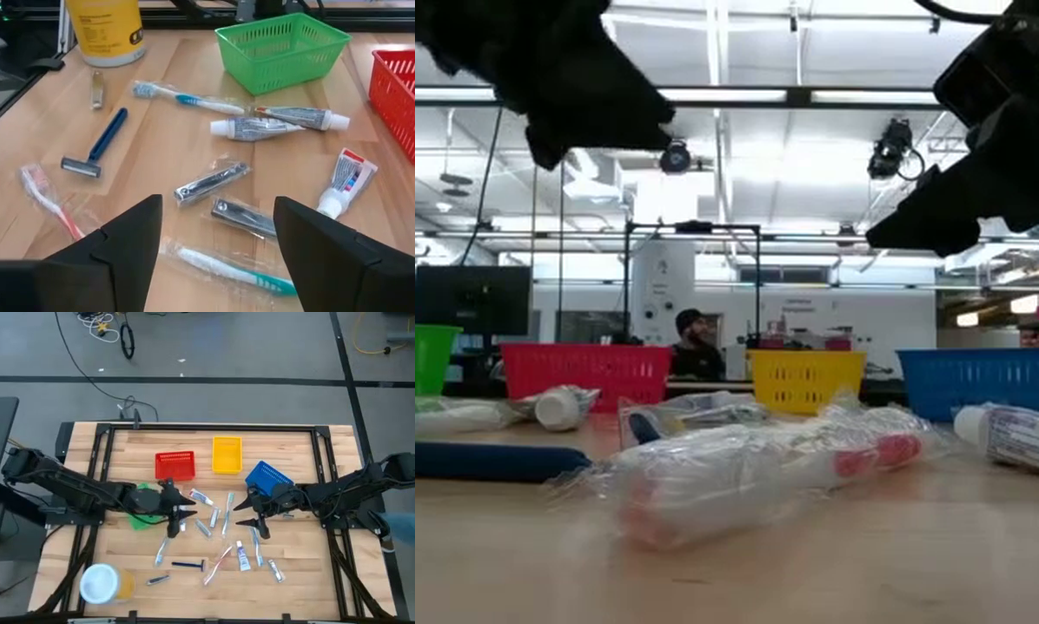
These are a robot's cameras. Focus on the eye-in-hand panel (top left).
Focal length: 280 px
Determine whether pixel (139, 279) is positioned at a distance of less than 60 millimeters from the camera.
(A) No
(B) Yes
(A) No
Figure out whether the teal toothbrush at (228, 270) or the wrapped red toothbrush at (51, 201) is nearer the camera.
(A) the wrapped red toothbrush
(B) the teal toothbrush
(B) the teal toothbrush
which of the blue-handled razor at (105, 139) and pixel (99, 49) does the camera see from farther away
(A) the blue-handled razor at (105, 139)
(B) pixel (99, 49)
(B) pixel (99, 49)
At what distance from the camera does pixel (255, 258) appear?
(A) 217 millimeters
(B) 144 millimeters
(A) 217 millimeters
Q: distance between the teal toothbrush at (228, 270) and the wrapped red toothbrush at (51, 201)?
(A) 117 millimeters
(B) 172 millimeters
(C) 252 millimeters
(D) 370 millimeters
(B) 172 millimeters
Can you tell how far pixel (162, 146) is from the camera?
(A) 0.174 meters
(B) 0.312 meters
(B) 0.312 meters
